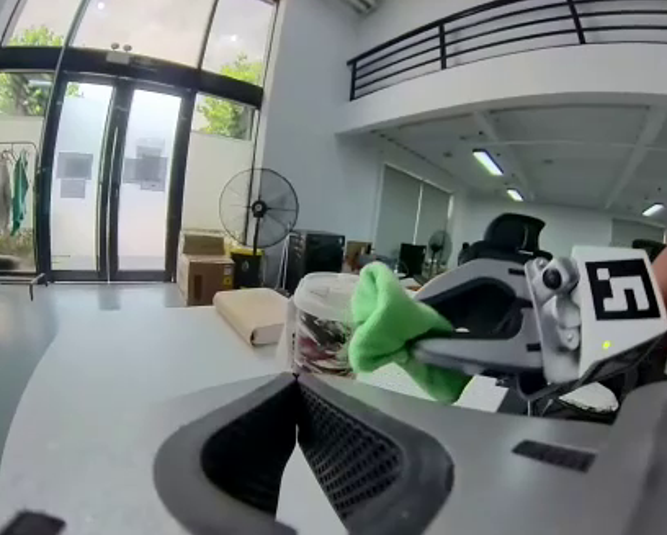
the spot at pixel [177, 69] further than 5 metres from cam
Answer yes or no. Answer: No.
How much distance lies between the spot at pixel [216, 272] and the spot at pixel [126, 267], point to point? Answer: 1.31 metres.
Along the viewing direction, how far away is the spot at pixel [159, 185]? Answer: 2.38 metres.
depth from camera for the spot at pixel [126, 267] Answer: 2.34 metres.
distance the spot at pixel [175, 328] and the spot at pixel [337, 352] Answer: 0.40 metres.
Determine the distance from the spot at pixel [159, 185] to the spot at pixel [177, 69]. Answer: 1.49 metres.
